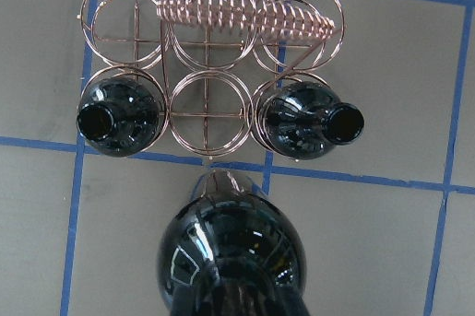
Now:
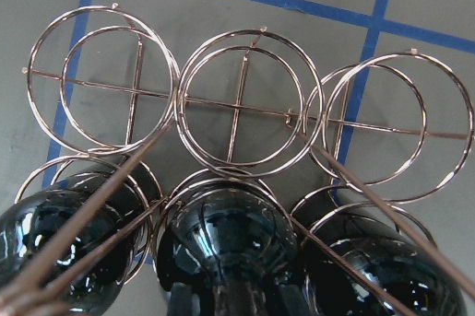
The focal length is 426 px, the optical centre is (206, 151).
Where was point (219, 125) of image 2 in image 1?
[197, 57]
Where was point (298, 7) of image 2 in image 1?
out of view
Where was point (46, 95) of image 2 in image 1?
[75, 51]
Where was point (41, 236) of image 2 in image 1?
[111, 96]
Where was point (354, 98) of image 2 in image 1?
hidden
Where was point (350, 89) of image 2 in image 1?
hidden
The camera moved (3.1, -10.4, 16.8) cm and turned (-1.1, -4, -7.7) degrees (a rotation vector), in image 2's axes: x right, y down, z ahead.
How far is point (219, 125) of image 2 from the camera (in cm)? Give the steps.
In image 1: (197, 57)
Lens distortion: small
With the camera's turn undone = (197, 57) rotated by (1.1, 4, 7.7) degrees = (240, 50)
Disparity in y = 50 - 125 = -75 px
Pixels from centre = 50 - 151 = -101 px
Depth = (focal length * move down - pixels from centre * move ahead) / disparity = (426 * (-10.4) - (-101) * 16.8) / (-75) = (-4430.4 - (-1696.8)) / (-75) = -2733.6 / (-75) = 36.4 cm
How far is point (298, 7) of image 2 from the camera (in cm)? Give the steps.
In image 1: out of view, so can't triangulate
Estimated depth ~ 34.6 cm
